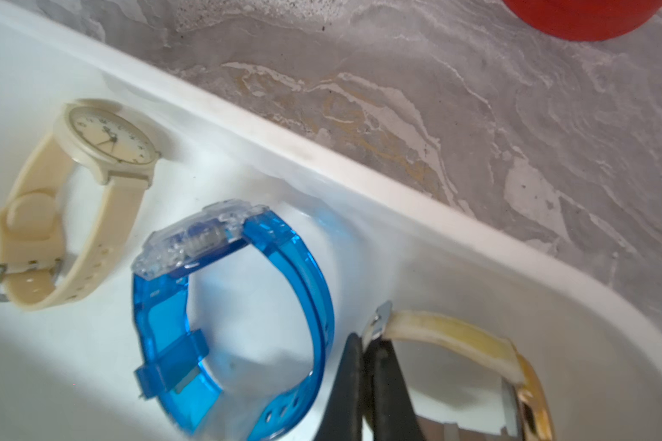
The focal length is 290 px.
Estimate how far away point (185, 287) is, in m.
0.109
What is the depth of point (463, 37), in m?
0.140
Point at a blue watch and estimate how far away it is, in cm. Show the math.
Pixel: (232, 224)
Edge pixels: (135, 325), (334, 318)
Span in the image = √((334 − 135)² + (325 − 318)²) = 199 px
Real span ≈ 6.7 cm
Depth = focal length × real span / span in the image = 290 × 6.7 / 199 = 9.8 cm
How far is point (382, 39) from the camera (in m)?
0.141
